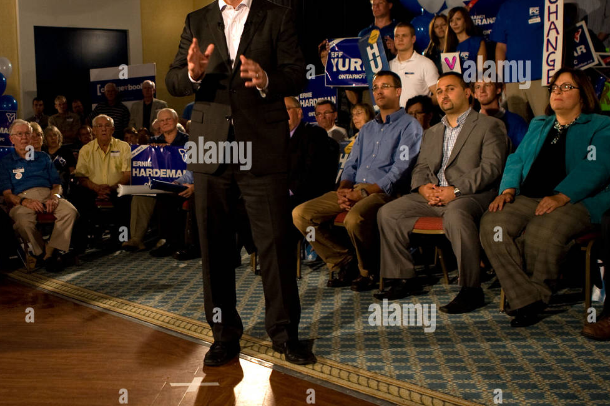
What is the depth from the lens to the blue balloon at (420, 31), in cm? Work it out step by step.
Opposite edges: (425, 14), (419, 52)
Physical size across the line of sight: about 38.1 cm
Size in the image = sqrt((425 - 419)^2 + (52 - 14)^2) = 38 px
Focal length: about 680 px
Depth = focal length * physical size / size in the image = 680 * 38.1 / 38 = 681.8 cm
